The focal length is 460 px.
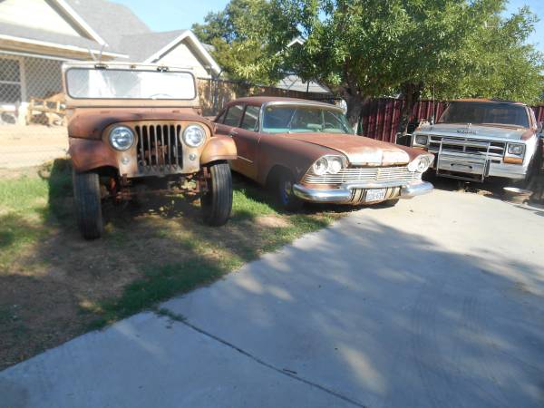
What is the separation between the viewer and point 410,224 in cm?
622

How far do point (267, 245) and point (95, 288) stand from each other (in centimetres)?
187

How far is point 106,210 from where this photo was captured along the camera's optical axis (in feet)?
18.6

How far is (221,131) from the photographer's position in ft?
25.0

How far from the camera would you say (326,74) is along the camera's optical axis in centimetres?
1002

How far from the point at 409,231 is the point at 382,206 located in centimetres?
127

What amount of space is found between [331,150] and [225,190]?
1.43 meters

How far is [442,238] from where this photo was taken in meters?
5.72

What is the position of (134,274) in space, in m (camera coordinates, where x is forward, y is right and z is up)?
(4.05, -1.20, -0.62)

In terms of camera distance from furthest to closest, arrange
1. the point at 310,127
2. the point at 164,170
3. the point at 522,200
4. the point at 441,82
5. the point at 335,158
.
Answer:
1. the point at 441,82
2. the point at 522,200
3. the point at 310,127
4. the point at 335,158
5. the point at 164,170

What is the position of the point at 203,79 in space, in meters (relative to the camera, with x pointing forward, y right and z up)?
(12.52, -1.85, 3.38)

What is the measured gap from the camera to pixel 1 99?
14.2m

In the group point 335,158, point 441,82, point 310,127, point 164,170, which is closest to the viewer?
point 164,170

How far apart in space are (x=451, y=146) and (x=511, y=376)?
247 inches

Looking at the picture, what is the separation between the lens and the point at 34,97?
1451cm

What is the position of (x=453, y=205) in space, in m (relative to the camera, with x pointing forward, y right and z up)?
(7.60, 2.99, -0.02)

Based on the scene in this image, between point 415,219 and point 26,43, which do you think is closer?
point 415,219

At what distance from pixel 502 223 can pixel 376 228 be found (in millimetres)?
2127

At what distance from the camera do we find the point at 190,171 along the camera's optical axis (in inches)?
189

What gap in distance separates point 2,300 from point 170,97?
340cm

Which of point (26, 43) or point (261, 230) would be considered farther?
point (26, 43)

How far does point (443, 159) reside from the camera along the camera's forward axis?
852 centimetres
